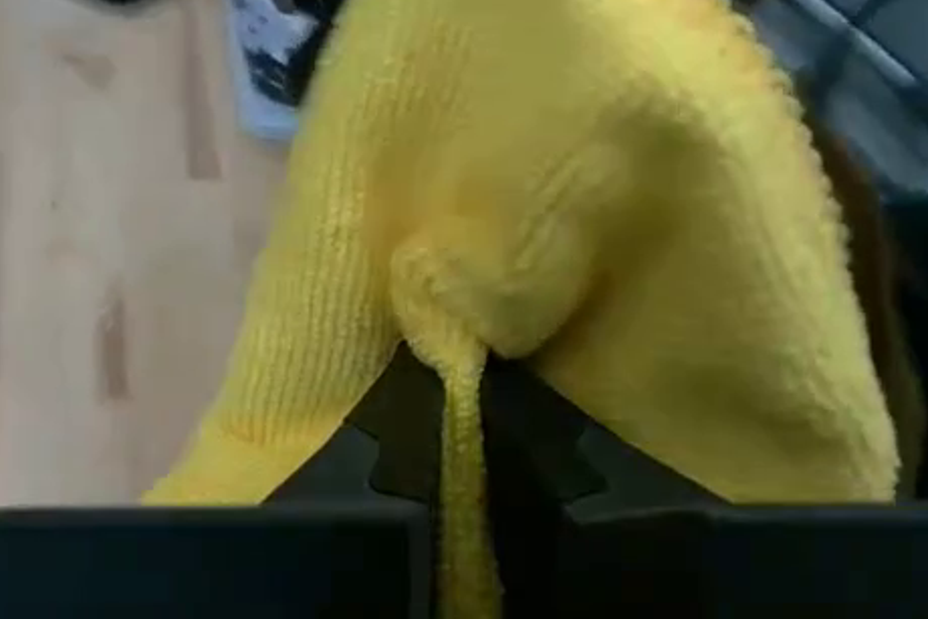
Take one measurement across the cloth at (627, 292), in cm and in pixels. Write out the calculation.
Actual size ≈ 8.5 cm
Edges: (292, 159), (880, 394)
Apparent size = √((880 - 292)² + (394 - 159)²) = 633 px
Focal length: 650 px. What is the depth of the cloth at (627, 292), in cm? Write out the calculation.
Distance = focal length × actual size / apparent size = 650 × 8.5 / 633 = 8.7 cm
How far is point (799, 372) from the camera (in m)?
0.078
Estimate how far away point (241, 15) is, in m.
0.362
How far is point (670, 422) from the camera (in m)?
0.087
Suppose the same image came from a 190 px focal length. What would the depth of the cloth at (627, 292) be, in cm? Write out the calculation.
Distance = focal length × actual size / apparent size = 190 × 8.5 / 633 = 2.6 cm
